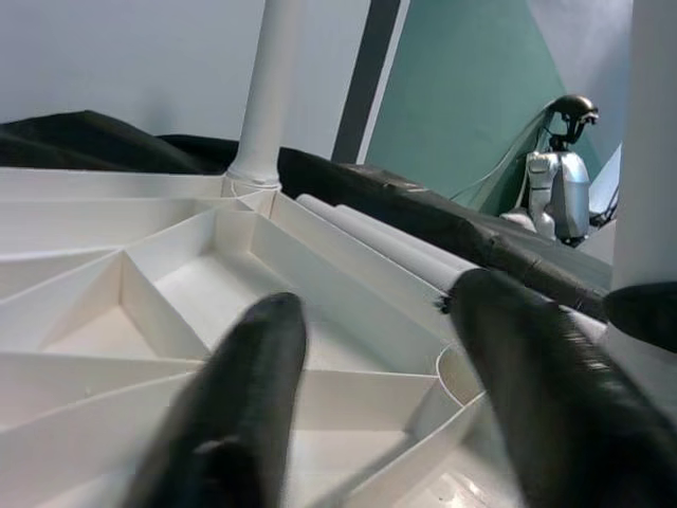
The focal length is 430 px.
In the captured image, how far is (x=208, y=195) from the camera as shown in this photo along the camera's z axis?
33.3 centimetres

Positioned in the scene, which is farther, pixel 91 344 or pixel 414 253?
pixel 414 253

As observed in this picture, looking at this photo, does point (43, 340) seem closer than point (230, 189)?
Yes

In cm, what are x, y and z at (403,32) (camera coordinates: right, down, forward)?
(12.0, -42.2, 82.0)

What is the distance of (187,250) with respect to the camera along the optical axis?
0.269 metres

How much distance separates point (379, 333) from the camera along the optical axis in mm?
243

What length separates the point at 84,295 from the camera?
0.625 ft

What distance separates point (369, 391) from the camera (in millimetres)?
177

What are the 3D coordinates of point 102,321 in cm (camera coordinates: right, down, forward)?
(-10.8, 3.0, 19.6)

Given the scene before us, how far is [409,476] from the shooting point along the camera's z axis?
152mm

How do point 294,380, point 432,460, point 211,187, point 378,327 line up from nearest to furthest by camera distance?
point 294,380 < point 432,460 < point 378,327 < point 211,187

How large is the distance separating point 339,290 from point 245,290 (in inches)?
2.22

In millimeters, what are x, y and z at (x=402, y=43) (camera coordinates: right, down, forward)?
(118, -403, 827)

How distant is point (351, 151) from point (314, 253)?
62.1 cm

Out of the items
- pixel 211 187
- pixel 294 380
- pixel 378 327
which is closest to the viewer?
pixel 294 380

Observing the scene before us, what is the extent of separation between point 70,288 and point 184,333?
0.176ft

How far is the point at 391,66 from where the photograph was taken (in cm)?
83.2

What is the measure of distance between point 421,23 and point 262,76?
614 millimetres

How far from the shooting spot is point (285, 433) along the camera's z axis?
0.071m

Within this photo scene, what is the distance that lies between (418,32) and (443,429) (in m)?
0.841

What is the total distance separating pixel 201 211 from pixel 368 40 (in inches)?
24.97

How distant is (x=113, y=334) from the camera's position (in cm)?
19.1
